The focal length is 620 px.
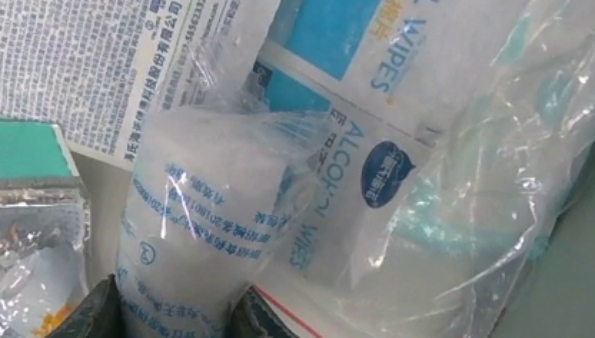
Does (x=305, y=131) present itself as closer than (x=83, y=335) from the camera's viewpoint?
No

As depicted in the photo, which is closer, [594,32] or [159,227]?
[159,227]

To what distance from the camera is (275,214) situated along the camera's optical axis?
11.6cm

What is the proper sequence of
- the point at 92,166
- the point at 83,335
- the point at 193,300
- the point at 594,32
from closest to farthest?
the point at 83,335 < the point at 193,300 < the point at 594,32 < the point at 92,166

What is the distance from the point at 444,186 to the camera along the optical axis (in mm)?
140

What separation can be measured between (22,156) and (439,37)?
9.9cm

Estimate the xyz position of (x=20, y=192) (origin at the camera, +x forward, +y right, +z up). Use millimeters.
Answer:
(158, -75, -6)

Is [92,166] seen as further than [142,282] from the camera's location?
Yes

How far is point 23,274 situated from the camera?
0.165 meters

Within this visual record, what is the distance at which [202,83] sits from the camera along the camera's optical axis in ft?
0.418

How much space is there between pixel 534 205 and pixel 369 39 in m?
0.059

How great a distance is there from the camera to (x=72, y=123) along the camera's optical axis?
133 mm

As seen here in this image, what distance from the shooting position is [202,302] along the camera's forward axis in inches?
4.73

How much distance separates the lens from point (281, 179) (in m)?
0.114

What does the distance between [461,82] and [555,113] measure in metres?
0.025

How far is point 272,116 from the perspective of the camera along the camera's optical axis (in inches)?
4.89

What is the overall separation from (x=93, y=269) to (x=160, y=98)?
76mm

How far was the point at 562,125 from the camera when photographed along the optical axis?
0.479 feet

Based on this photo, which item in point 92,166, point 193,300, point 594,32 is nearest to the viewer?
point 193,300

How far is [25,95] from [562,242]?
0.474 ft

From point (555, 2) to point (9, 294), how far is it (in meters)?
0.152

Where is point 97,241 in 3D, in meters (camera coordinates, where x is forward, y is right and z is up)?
(0.179, -0.060, -0.022)

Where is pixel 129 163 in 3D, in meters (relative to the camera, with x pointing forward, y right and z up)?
(0.137, -0.038, 0.001)
